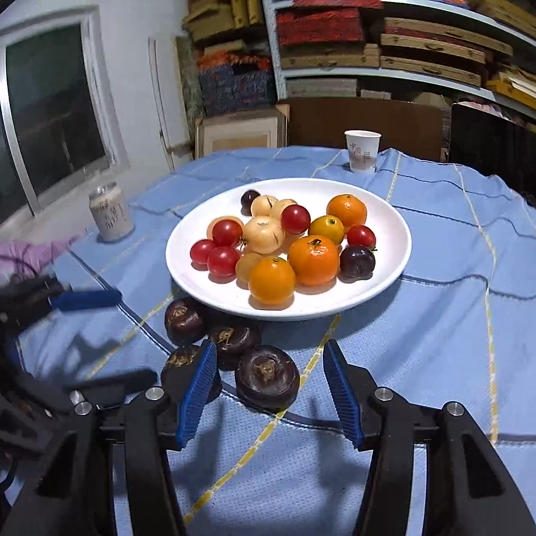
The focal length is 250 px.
What does the red cherry tomato at (295, 218) measure across in mm? Format: JSON

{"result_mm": 29}

Ranking the paper cup and the red cherry tomato at (295, 218) by distance from the camera, which comes out farther? Format: JSON

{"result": "paper cup"}

